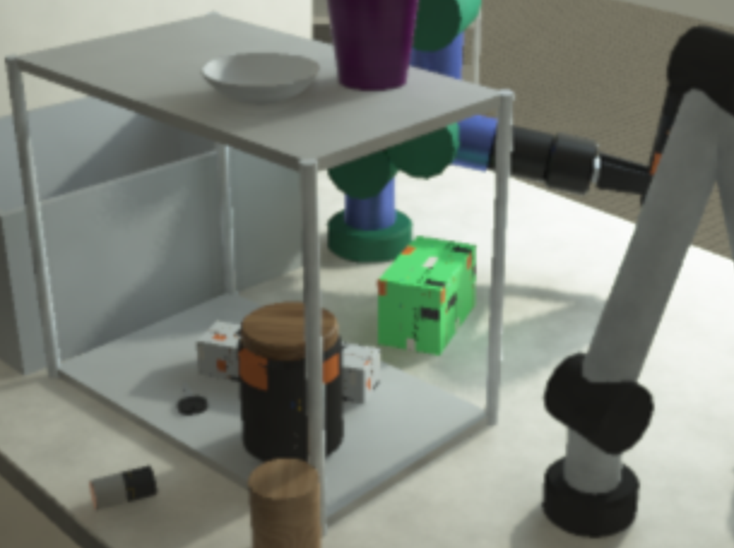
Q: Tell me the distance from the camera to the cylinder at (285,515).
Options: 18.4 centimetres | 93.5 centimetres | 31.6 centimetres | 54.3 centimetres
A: 93.5 centimetres
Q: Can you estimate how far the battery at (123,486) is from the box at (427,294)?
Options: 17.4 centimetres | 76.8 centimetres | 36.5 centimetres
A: 36.5 centimetres
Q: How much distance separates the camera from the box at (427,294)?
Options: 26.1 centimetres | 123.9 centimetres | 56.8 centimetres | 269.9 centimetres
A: 123.9 centimetres
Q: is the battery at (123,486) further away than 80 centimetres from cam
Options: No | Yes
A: Yes
